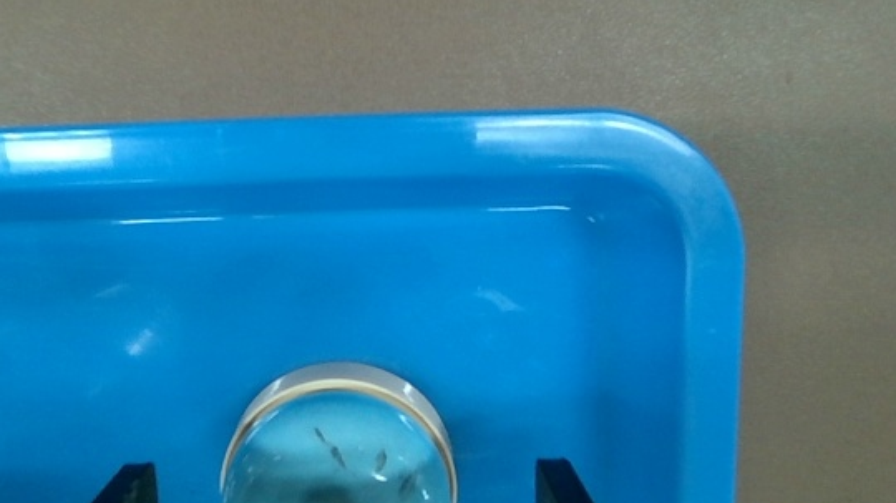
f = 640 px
Looking through the camera, the tray near (350, 153) is about 5.6 inches away.
Looking through the camera, the bell near (340, 490) is about 5.9 inches away.
The horizontal offset in the image from the tool tip to the tray near (350, 153) is 0.1 inches right.
